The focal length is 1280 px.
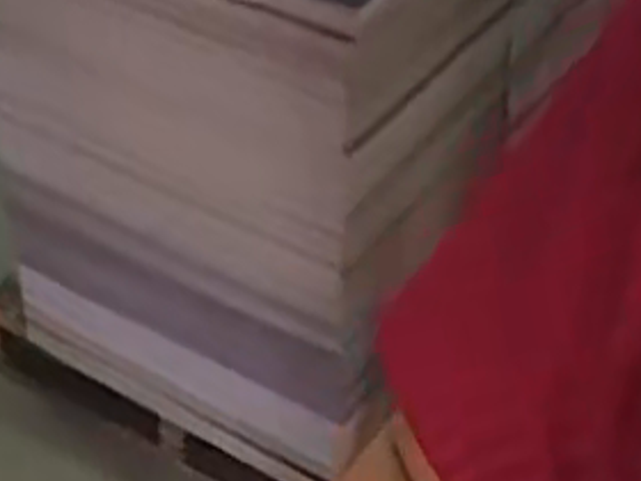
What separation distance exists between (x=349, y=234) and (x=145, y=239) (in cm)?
31.1

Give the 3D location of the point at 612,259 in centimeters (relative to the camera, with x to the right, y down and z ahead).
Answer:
(5.5, 0.4, 24.5)

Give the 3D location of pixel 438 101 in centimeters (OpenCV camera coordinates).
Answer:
(13.2, -15.6, 145.2)

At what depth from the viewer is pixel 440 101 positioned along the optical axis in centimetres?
146.5

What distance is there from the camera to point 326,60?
47.98 inches

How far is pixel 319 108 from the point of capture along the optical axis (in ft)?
4.306

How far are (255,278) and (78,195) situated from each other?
25.9 centimetres

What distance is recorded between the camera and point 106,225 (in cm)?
153.9

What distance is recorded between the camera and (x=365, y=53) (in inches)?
48.45

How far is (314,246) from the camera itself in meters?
1.295

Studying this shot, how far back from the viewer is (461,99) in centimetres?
150.0

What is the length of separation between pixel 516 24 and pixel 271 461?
2.020 ft

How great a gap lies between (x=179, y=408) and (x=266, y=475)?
140mm

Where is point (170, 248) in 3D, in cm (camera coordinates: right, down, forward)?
(-17.3, 0.9, 146.4)

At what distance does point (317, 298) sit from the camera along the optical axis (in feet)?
4.492

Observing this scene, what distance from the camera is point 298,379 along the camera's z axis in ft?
4.851
